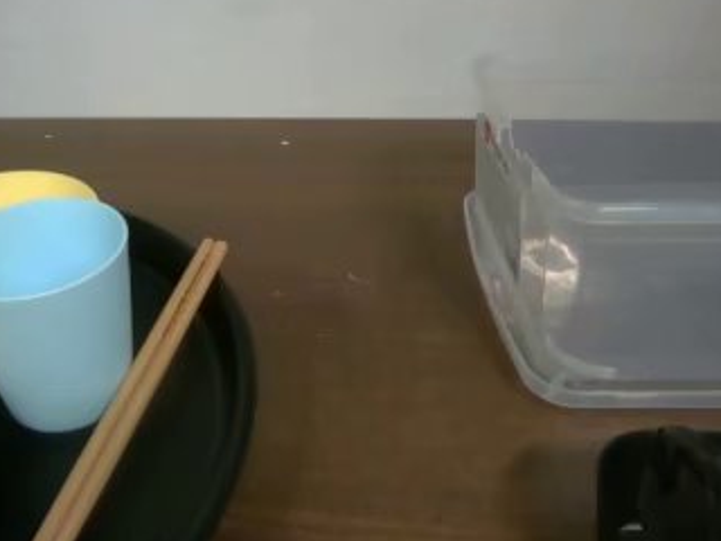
required lateral move for the black tray at pixel (154, 519):
Left.
required vertical end effector shift to the black tray at pixel (154, 519), wrist frame:
Down 16.3cm.
forward gripper travel left to the black tray at pixel (154, 519):
13.3cm.
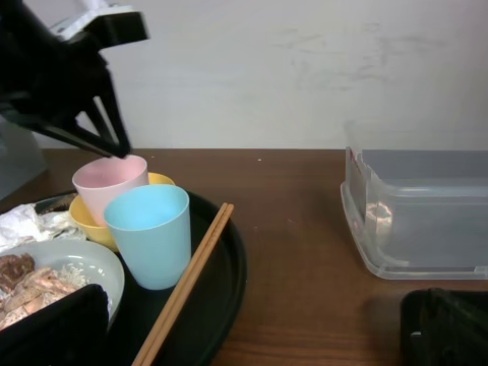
required lateral move for the bowl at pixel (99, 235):
Left.
required vertical end effector shift to the black tray at pixel (207, 315), wrist frame:
Down 16.1cm.
forward gripper travel left to the bowl:
22.4cm.
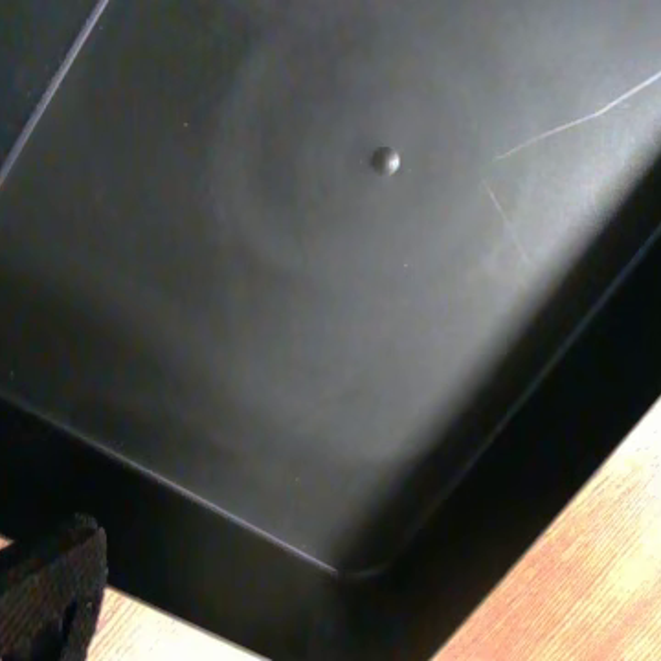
required lateral move for the black tray at pixel (208, 324):
Left.
forward gripper travel left to the black tray at pixel (208, 324):
9.4cm.
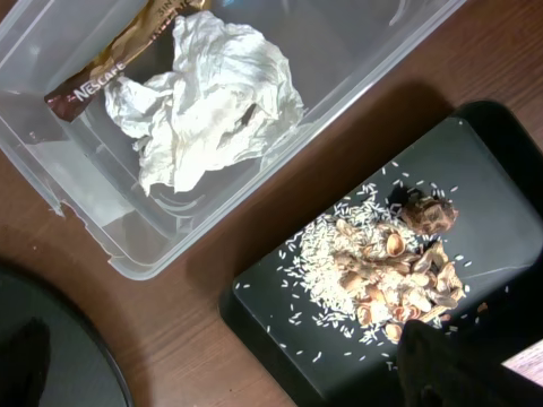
required lateral move for the brown wrapper:
Left.
forward gripper travel left to the brown wrapper:
23.5cm.
